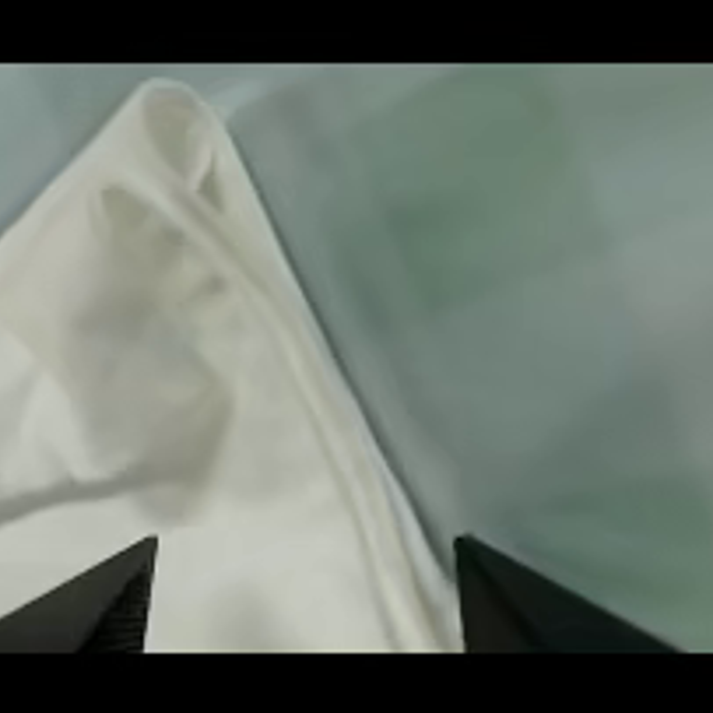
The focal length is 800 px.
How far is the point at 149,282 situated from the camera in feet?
0.70

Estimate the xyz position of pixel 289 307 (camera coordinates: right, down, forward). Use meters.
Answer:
(-0.016, -0.012, 0.192)

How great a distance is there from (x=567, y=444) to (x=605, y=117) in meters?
0.06

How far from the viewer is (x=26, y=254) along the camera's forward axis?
239 mm

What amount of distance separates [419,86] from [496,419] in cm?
6.9

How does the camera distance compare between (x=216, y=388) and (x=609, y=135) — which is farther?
(x=216, y=388)

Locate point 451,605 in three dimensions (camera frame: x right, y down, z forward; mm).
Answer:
(23, 59, 190)

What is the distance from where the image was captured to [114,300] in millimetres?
223

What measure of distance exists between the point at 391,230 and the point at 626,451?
2.57 inches

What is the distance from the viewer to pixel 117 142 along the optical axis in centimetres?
20.6

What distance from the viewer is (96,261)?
222 mm

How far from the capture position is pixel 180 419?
221 mm

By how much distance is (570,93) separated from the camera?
14.8 centimetres

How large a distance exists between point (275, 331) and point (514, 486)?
0.07 m

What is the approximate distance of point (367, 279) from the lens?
17.9 centimetres

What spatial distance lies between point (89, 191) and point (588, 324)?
0.446 feet

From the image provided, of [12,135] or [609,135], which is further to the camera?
[12,135]

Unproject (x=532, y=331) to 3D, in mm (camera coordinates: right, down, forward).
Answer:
(35, -5, 163)

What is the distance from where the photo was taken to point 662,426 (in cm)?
15.4

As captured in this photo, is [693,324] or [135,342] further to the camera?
[135,342]

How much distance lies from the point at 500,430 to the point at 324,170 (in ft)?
0.22
